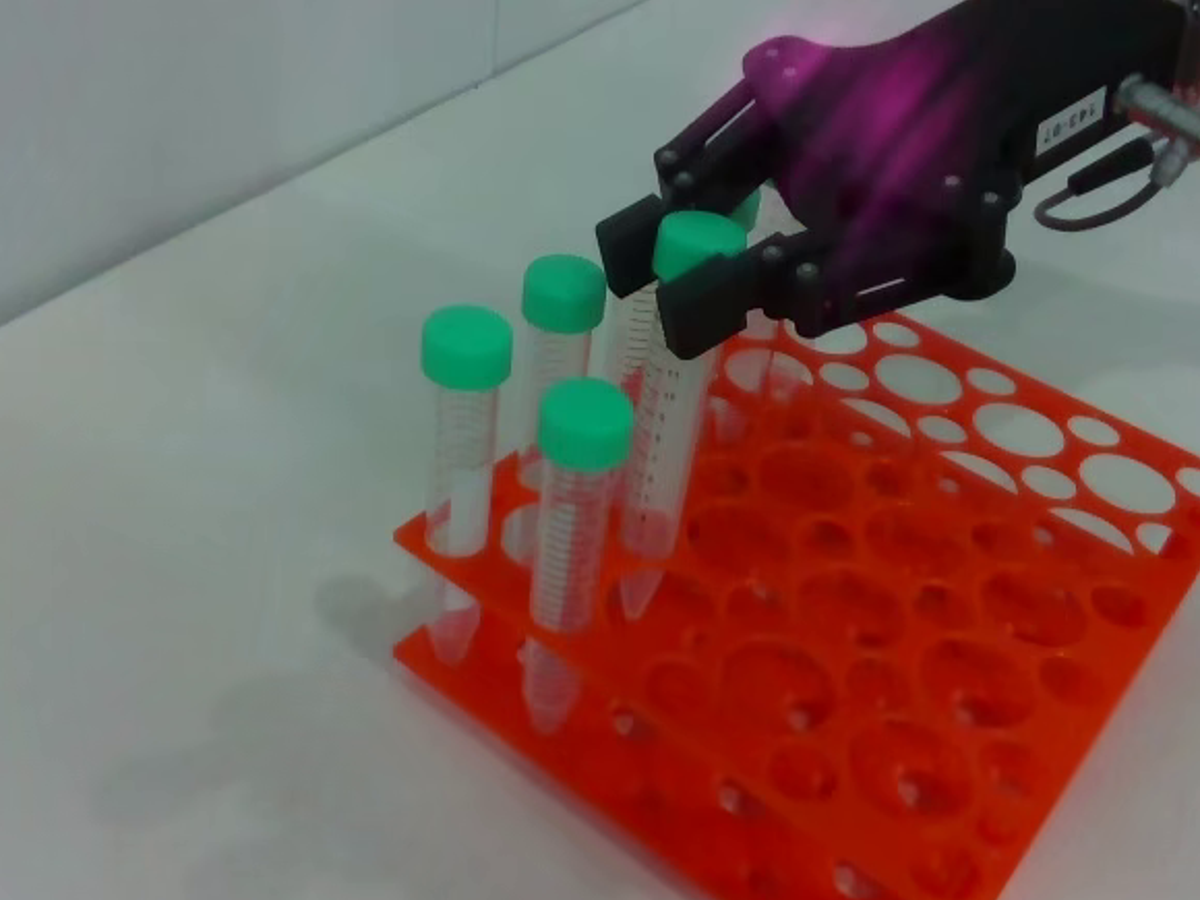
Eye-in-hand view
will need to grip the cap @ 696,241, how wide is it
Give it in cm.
Close to 1.9 cm.

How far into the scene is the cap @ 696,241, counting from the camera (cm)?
It's 27.6 cm away.

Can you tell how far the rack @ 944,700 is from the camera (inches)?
Its depth is about 13.0 in.

